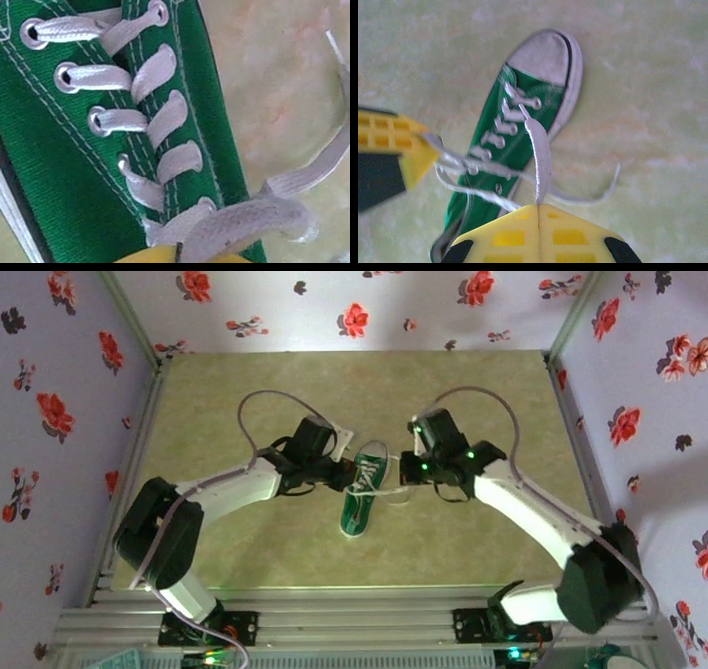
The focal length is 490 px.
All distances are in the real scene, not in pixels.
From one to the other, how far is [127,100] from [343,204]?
0.126m

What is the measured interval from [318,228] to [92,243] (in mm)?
109

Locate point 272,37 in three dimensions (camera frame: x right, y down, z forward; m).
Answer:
(0.045, -0.043, 0.221)

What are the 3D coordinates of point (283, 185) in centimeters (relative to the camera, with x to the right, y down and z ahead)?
(4.7, 2.3, 21.3)

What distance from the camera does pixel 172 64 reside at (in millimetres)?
151

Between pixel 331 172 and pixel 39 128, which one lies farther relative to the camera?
pixel 331 172

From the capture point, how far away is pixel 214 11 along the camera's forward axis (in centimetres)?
21.3

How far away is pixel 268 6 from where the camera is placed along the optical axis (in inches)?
8.78

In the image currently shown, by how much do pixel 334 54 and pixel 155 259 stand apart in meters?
0.178

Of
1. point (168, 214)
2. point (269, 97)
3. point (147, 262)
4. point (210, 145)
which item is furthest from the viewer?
point (269, 97)

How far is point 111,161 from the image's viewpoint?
15.4cm

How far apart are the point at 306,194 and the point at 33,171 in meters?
0.122

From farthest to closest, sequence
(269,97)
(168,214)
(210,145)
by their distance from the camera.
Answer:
(269,97) > (210,145) > (168,214)

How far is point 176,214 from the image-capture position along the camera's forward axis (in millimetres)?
134

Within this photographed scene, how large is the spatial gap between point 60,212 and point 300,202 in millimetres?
109

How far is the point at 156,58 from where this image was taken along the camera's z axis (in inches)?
5.78

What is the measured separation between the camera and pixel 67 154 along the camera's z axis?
15.4cm

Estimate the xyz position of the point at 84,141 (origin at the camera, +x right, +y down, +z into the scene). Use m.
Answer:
(-0.029, 0.003, 0.156)

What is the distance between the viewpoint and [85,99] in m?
0.153

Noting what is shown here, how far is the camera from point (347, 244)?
221mm

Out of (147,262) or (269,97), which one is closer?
(147,262)

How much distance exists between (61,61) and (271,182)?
106 millimetres
